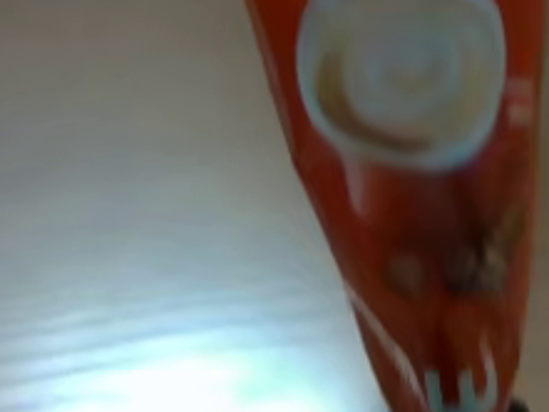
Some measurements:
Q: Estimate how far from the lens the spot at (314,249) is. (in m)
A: Around 0.316 m.
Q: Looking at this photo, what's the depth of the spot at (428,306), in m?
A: Around 0.068 m.
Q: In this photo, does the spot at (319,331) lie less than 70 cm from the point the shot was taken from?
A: Yes.
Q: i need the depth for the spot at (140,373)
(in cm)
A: Around 32.5 cm.
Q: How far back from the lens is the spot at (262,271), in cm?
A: Around 31.8 cm.
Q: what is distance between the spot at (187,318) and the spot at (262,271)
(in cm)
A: Around 3.3 cm.
